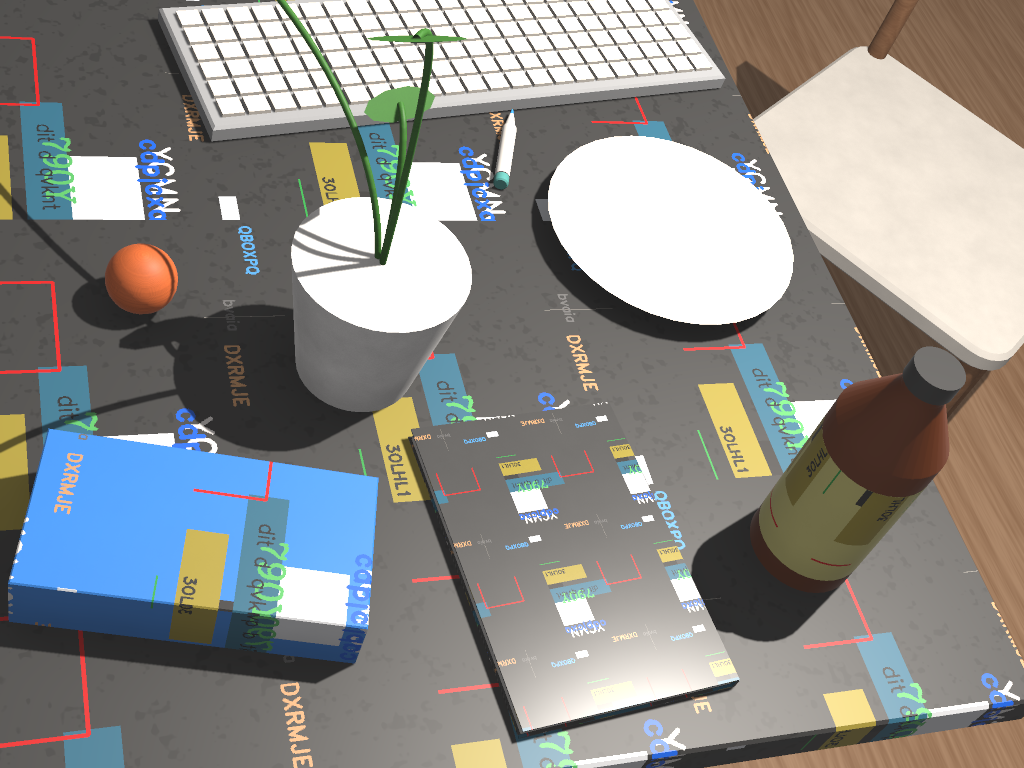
The picture puts the pen at pixel (505,153) at a depth of 1019 mm.
Taking depth into account, the box at pixel (196,548) and the pen at pixel (505,153) are 423 mm apart.
As for the box at pixel (196,548) and the plate at pixel (670,230), the farther away is the plate.
In camera coordinates, the spot at pixel (982,456) has a depth of 2185 mm.
